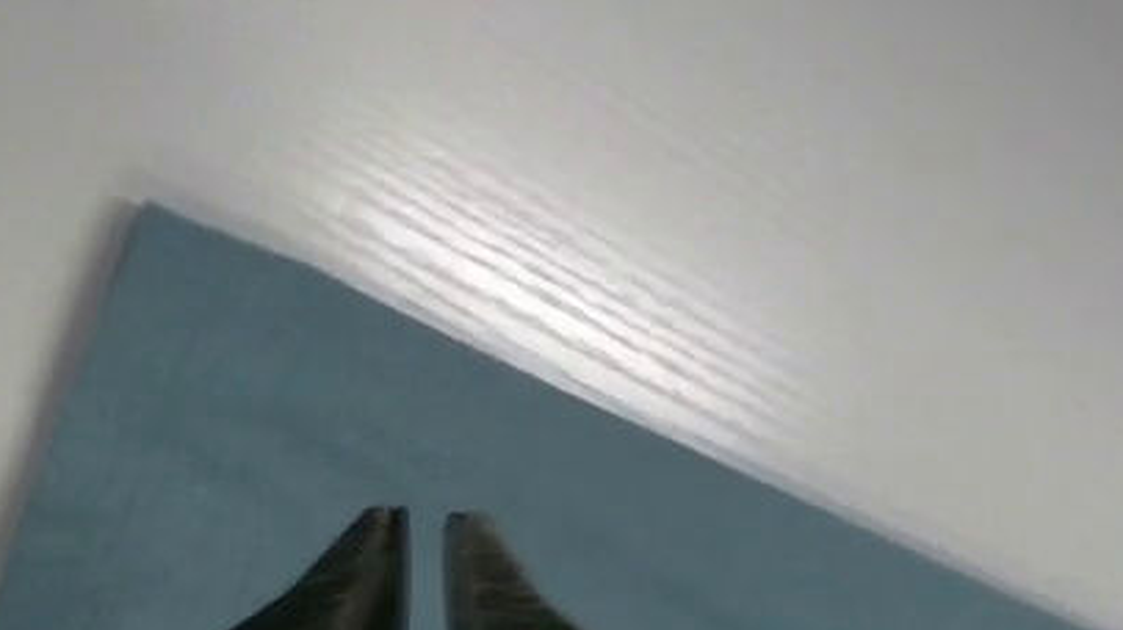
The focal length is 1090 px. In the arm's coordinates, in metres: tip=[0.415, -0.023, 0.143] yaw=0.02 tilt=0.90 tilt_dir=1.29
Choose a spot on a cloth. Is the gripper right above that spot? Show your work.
Cloth: at (233, 426)
Going straight down, the gripper lands at: (255, 454)
Error right in the picture ≈ -0.005 m
Error up in the picture ≈ 0.007 m
Picture right, in the arm's axes = (cos(yaw), sin(yaw)) = (cos(0.02), sin(0.02)) = (1.000, 0.020)
Picture up, in the arm's axes = (-sin(yaw), cos(yaw)) = (-0.020, 1.000)
Move = error right · picture right + error up · picture up = -0.005 · (1.000, 0.020) + 0.007 · (-0.020, 1.000) = (-0.005, 0.007) m
Target = tip + move = (0.415, -0.023) + (-0.005, 0.007) = (0.410, -0.016) m
Distance to move = √((-0.005)² + 0.007²) = 0.009 m
Lined up (within 0.02 m)? 0.009 < 0.02, so yes
